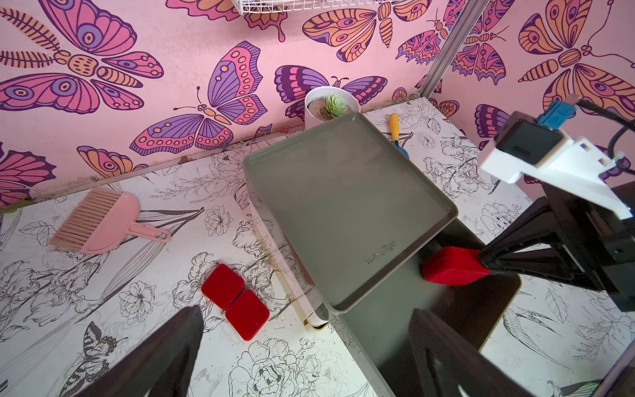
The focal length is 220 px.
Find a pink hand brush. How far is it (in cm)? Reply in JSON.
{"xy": [98, 225], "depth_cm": 41.8}
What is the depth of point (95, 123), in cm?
41.3
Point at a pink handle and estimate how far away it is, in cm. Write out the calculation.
Position in the image: (137, 229)
Opposite edges: (128, 227), (170, 238)
Size in pixels = sqrt((170 - 128)^2 + (238 - 227)^2) = 43 px
True size: about 8.3 cm
Distance = focal length * true size / size in pixels = 220 * 8.3 / 43 = 42.5 cm
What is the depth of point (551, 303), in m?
0.444
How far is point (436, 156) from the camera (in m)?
0.617
